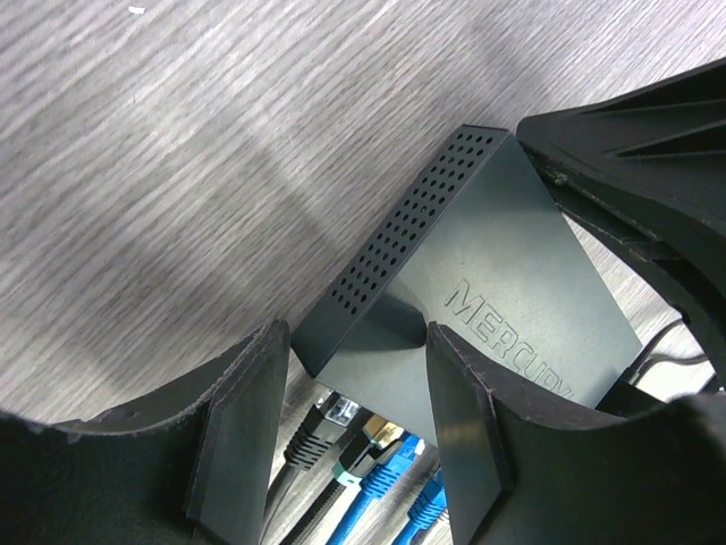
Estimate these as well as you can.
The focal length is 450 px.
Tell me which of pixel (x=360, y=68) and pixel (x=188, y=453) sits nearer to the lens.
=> pixel (x=188, y=453)
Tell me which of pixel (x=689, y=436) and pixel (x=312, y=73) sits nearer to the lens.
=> pixel (x=689, y=436)
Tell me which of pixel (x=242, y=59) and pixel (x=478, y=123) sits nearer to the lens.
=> pixel (x=242, y=59)
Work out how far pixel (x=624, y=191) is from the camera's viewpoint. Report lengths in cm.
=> 13.0
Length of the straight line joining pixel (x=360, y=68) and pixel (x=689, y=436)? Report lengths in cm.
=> 12.8
